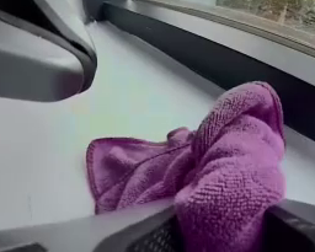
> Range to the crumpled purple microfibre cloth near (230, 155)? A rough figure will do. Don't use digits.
nine centimetres
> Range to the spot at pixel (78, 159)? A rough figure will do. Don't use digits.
twenty-two centimetres
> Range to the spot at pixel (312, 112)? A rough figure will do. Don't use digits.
fourteen centimetres
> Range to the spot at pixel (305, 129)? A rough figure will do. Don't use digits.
fifteen centimetres
